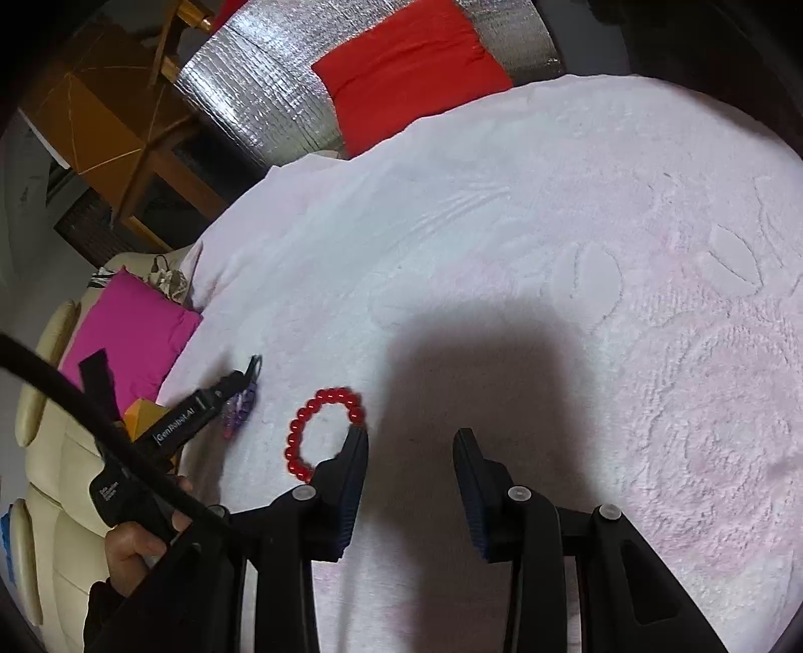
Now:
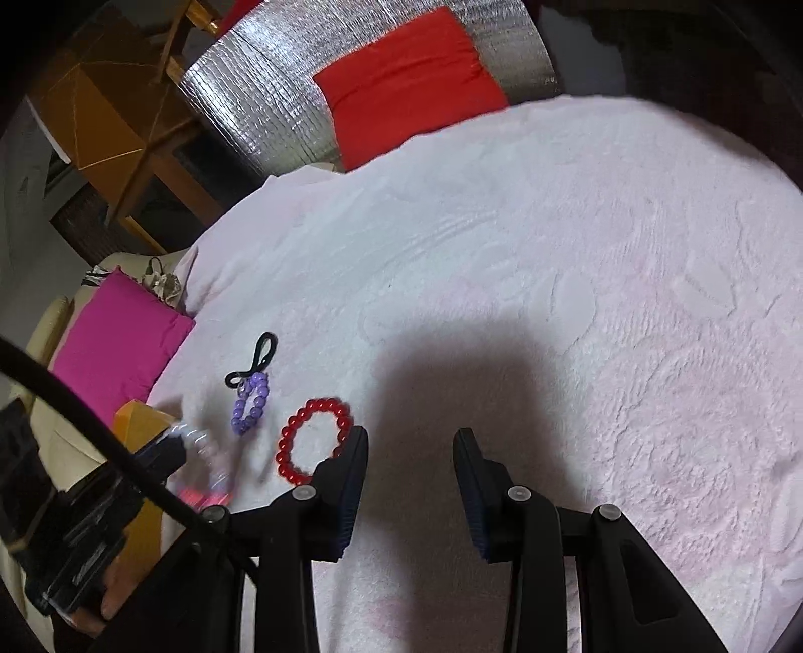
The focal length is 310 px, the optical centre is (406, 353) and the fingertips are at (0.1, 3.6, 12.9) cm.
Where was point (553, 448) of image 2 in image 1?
[584, 435]
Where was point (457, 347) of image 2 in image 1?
[477, 327]
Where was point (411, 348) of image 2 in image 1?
[426, 330]
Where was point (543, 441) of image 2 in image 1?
[573, 428]
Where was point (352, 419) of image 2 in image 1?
[364, 410]
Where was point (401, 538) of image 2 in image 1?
[406, 536]
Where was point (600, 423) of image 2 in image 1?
[633, 407]
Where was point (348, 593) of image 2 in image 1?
[355, 591]
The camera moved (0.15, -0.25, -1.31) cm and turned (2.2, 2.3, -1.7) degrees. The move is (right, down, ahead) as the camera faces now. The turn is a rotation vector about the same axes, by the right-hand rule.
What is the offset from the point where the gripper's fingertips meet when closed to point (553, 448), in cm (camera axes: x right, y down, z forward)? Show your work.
Match in image 1: (584, 435)
Lens distortion: too large to triangulate
Depth by eye ≈ 12.0 cm
Right of the camera ≈ 6.4 cm
Down from the camera ≈ 4.1 cm
Offset = (right, down, depth) - fingertips = (6.4, 4.1, 12.0) - (0.1, 3.6, 12.9) = (6.3, 0.5, -0.9) cm
Between the fingers? no
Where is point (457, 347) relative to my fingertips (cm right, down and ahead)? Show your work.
Match in image 1: (477, 327)
Lens distortion: small
Without the rotation = (477, 327) rotated by (-2.2, -2.3, 1.7) degrees = (464, 341)
Disparity in x = 464 - 457 = 7 px, too small to triangulate
Depth by eye ≈ 17.2 cm
Right of the camera = (x - centre x) * depth / focal length = (457 - 406) * 17.2 / 310 = 2.8 cm
Down from the camera = (y - centre y) * depth / focal length = (347 - 353) * 17.2 / 310 = -0.3 cm
Offset = (right, down, depth) - fingertips = (2.8, -0.3, 17.2) - (0.1, 3.6, 12.9) = (2.7, -3.9, 4.3) cm
Between the fingers? no
